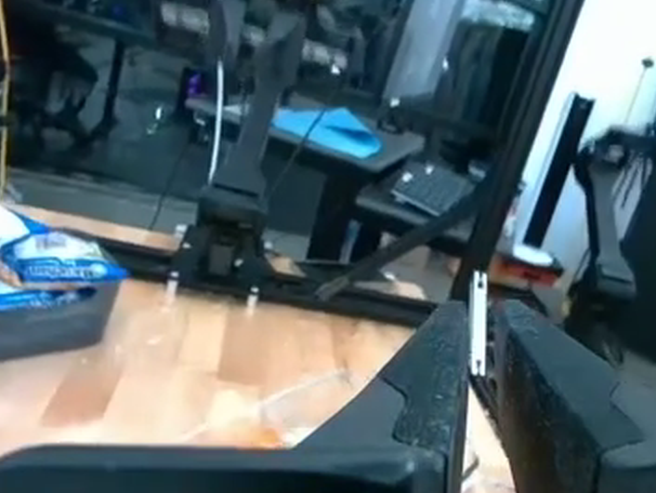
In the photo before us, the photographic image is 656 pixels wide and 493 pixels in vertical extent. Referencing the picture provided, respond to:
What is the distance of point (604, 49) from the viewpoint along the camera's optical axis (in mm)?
2973

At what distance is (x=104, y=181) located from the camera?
3486mm

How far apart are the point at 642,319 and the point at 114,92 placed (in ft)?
10.361

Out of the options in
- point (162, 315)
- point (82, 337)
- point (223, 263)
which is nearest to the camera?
point (82, 337)

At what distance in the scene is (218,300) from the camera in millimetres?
856

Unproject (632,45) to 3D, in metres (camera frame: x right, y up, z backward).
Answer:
(1.611, 1.065, -2.936)

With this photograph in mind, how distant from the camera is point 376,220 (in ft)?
4.233

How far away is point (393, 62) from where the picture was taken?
113.0cm

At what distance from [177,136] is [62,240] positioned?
9.543ft

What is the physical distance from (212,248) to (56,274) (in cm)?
25.0

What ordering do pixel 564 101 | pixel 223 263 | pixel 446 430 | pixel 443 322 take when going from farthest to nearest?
pixel 564 101 → pixel 223 263 → pixel 443 322 → pixel 446 430

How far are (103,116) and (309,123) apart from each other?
91.32 inches

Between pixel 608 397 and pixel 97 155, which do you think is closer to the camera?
pixel 608 397

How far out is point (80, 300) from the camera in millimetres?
661

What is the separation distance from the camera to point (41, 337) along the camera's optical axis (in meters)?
0.648

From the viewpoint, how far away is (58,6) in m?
3.226

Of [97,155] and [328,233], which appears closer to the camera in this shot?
[328,233]

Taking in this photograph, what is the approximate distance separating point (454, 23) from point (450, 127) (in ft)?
7.735

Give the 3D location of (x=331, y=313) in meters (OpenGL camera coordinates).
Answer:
(0.009, -0.098, -0.902)

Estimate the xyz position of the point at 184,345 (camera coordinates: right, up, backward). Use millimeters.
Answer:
(-161, -113, -733)

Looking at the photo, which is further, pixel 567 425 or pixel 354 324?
pixel 354 324

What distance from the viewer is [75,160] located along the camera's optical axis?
3.435 metres

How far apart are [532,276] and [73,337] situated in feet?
9.639
